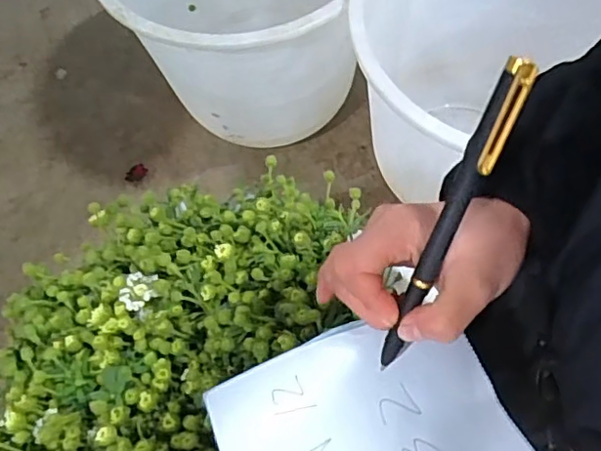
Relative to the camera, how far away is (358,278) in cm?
26.8

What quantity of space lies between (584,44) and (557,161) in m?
1.30

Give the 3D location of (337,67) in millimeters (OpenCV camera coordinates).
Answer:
(86, -355, 1298)

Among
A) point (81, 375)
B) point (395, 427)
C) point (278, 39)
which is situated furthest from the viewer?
point (278, 39)

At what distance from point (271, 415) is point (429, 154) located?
0.80 m

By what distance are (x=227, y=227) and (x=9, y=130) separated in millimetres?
1461

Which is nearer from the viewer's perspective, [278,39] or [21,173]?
[278,39]

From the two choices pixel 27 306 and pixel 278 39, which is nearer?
pixel 27 306

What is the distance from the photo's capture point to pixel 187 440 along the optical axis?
1.611 ft

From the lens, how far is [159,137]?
1.68 metres

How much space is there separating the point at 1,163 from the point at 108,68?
42.0cm

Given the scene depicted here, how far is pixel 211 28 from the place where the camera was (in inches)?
66.66

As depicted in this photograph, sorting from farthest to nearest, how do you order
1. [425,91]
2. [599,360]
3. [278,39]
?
1. [425,91]
2. [278,39]
3. [599,360]

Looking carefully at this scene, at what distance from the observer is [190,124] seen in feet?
5.38

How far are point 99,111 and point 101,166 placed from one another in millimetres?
202

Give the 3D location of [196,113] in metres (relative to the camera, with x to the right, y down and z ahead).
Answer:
(-0.249, -0.274, 1.435)

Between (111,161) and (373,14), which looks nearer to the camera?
(373,14)

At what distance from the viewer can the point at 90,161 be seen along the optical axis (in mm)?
1706

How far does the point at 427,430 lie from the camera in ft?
0.94

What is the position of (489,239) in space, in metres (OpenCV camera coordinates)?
(0.092, 0.007, 0.279)

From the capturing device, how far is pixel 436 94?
1467mm

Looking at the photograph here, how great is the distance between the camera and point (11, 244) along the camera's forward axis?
5.200 ft

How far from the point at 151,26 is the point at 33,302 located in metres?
0.68
